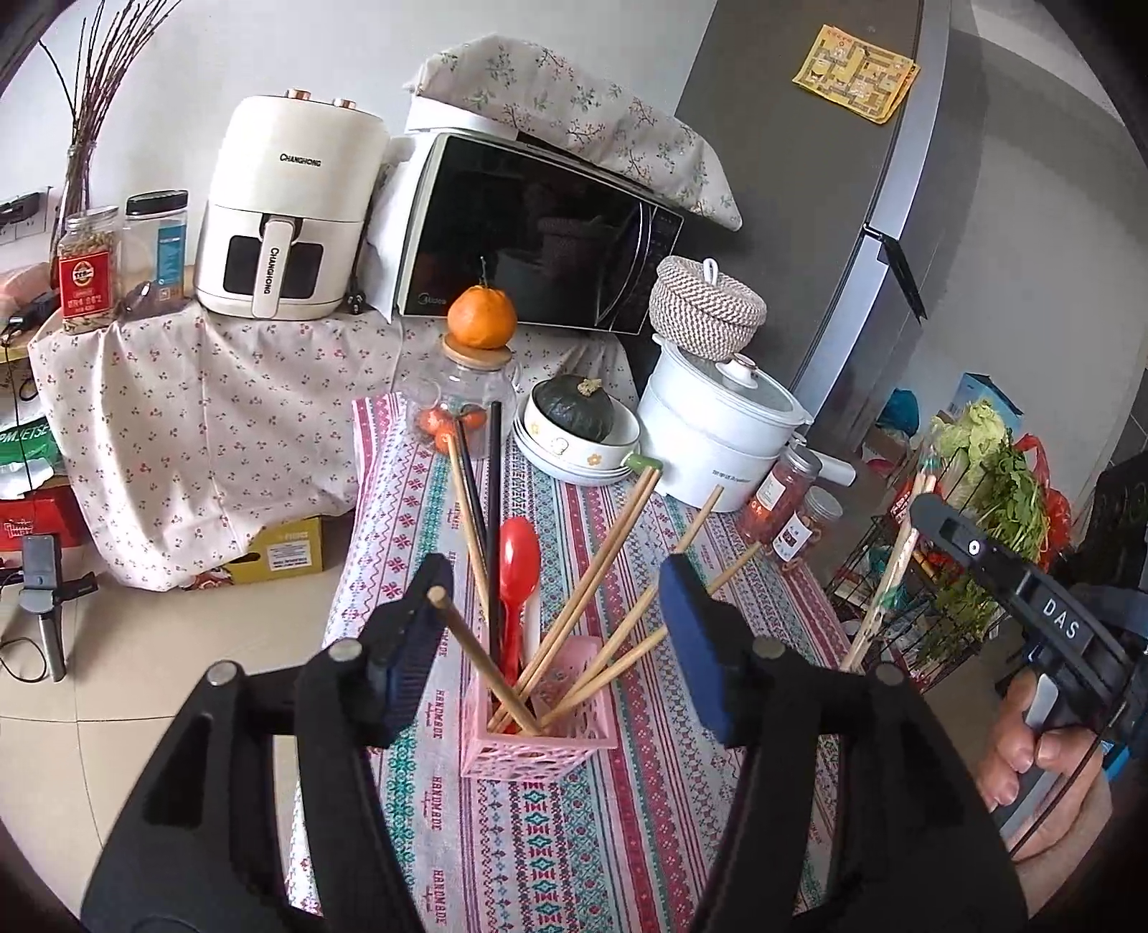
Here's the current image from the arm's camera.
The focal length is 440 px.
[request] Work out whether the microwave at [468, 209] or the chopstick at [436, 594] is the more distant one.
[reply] the microwave
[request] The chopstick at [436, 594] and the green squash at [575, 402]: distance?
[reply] 441 millimeters
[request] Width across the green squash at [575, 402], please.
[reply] 100 millimeters
